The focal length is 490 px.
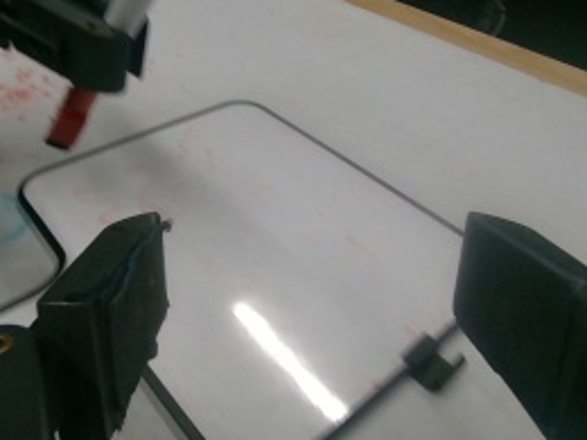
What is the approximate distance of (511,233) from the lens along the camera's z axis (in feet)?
0.295

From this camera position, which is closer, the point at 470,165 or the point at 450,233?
the point at 450,233

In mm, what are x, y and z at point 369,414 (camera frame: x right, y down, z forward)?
(27, 69, 174)

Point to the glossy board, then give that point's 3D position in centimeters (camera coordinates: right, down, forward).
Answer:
(247, 222), at (-2.3, 0.1, 24.0)

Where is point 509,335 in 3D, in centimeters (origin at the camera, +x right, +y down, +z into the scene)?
(3.8, 2.0, 8.7)

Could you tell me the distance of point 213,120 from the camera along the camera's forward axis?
0.309 m

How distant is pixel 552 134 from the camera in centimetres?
33.2

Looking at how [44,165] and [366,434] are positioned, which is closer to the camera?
[366,434]

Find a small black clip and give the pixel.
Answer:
(434, 362)

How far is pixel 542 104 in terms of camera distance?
0.362 meters

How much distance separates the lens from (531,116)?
0.348 meters

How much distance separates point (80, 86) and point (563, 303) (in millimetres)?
152

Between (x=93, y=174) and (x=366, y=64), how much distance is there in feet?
0.768

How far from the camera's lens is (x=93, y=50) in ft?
0.497

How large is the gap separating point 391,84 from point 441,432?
0.870 feet

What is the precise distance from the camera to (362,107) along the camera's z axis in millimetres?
342

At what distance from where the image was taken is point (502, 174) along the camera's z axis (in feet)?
0.961

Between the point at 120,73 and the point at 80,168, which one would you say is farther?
the point at 80,168
